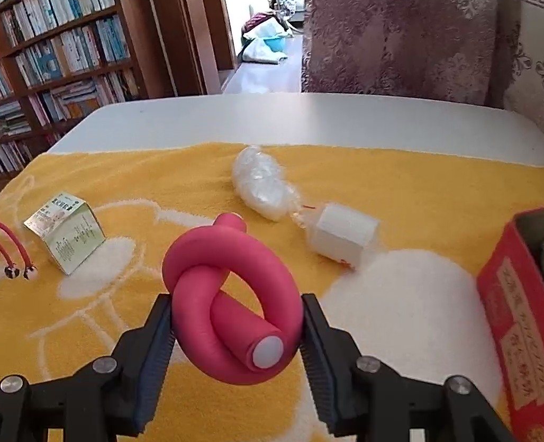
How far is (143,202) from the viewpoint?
11.52 inches

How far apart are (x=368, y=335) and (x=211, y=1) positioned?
8.293ft

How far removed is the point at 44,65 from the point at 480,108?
1720 mm

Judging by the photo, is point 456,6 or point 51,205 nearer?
point 51,205

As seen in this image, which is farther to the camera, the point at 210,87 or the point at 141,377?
the point at 210,87

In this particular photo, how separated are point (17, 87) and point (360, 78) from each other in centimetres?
171.1

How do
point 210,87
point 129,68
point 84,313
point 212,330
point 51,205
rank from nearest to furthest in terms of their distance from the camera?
point 212,330 < point 84,313 < point 51,205 < point 129,68 < point 210,87

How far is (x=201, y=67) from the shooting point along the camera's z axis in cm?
139.3

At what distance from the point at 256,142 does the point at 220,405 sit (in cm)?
27.9

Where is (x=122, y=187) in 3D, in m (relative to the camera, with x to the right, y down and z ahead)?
(-0.155, -0.035, 0.311)

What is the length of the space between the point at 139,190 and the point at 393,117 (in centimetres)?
32.3

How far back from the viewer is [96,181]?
12.60 inches

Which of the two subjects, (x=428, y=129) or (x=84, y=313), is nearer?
(x=84, y=313)

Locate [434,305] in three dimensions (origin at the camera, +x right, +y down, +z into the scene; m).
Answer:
(0.110, 0.055, 0.192)

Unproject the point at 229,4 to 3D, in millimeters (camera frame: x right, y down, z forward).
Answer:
(-311, -1864, 2325)

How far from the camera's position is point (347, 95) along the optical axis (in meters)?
0.45

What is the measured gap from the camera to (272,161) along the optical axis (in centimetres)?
26.7

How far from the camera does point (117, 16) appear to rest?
1.01 m

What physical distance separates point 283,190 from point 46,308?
0.709ft

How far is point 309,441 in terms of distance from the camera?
139 millimetres

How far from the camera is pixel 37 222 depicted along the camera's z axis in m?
0.22

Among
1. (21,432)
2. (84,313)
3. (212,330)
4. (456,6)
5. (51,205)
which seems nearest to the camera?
(21,432)

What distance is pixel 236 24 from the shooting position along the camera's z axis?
102.32 inches
